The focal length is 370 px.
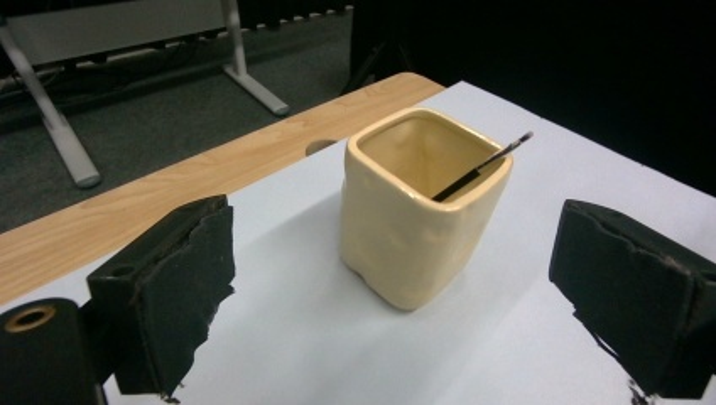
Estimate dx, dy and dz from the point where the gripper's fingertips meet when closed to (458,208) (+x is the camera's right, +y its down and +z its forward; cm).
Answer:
(4.2, -0.3, 7.5)

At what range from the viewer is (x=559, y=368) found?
24.5 centimetres

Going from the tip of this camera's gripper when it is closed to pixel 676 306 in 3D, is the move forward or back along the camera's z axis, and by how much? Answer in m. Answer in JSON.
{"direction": "back", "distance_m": 0.051}

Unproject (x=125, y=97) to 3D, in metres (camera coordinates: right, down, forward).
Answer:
(-0.997, -0.454, 1.569)

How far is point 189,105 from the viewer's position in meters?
1.567

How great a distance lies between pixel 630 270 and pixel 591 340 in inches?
9.42

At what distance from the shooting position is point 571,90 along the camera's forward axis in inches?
32.92

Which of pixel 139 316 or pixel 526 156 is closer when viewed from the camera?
pixel 139 316

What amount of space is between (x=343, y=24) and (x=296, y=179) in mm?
2321

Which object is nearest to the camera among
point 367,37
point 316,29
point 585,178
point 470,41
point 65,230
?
point 65,230

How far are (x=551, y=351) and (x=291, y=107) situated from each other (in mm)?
1520

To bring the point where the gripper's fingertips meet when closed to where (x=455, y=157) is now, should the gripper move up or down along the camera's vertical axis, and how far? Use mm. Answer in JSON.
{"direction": "up", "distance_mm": 38}

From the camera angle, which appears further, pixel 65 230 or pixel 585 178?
pixel 585 178

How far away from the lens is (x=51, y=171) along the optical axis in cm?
124.0

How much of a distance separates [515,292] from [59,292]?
0.334 meters

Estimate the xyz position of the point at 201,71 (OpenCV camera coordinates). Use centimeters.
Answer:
(-75.4, -63.6, 177.7)

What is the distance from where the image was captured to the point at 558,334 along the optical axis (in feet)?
0.858

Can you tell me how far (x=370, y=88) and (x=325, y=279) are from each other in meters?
0.347

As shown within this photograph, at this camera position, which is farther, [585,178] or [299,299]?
[585,178]

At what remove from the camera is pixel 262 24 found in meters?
2.185

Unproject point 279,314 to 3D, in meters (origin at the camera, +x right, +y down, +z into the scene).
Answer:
(-0.054, 0.079, 0.256)

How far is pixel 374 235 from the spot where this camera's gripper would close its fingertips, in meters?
0.119

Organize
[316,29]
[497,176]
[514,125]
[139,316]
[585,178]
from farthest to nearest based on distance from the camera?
[316,29] → [514,125] → [585,178] → [497,176] → [139,316]

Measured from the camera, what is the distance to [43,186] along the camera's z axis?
46.95 inches

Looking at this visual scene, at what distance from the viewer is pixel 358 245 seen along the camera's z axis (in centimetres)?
25.0

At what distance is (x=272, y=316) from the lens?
0.254 m

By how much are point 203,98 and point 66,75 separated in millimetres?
619
